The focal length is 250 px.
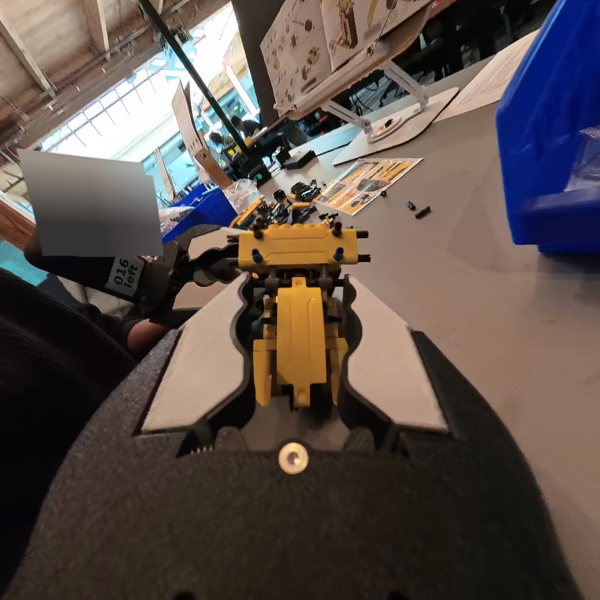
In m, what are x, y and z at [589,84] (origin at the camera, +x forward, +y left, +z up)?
(0.219, -0.252, 0.187)

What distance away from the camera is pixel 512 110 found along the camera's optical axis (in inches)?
5.03

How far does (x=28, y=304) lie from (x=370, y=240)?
1.216 ft

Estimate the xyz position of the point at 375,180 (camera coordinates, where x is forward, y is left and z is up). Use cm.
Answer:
(40.2, -12.1, 19.1)

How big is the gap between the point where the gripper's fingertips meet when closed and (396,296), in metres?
0.110

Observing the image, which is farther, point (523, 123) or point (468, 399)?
point (523, 123)

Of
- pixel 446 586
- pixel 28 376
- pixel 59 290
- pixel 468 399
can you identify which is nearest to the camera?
pixel 446 586

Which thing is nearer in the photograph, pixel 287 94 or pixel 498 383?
pixel 498 383

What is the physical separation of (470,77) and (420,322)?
1.790 ft

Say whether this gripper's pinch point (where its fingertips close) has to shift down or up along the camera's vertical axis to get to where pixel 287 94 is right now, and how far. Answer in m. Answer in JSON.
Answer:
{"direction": "up", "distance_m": 0.404}

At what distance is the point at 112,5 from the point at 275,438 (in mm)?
7059

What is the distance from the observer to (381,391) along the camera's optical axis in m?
0.071

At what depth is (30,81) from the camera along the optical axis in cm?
423.2

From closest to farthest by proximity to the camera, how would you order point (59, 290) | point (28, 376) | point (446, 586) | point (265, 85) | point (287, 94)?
point (446, 586)
point (28, 376)
point (287, 94)
point (265, 85)
point (59, 290)

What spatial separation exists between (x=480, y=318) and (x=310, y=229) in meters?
0.127

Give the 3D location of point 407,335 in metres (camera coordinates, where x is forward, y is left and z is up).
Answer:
(0.090, -0.038, -0.013)

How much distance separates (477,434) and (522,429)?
9.4 cm

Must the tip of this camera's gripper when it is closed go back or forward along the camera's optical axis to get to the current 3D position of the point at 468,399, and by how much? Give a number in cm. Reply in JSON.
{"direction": "back", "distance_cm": 8.4}

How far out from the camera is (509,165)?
13.3cm

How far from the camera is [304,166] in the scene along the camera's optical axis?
2.454ft

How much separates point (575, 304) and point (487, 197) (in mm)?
138

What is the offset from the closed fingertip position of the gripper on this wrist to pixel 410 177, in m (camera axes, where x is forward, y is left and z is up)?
(0.192, -0.151, 0.153)

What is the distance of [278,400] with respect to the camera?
0.220 m

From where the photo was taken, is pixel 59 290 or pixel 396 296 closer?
pixel 396 296

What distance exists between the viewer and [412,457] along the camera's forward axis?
57mm

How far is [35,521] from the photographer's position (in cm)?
18.8

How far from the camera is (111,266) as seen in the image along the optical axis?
0.219 meters
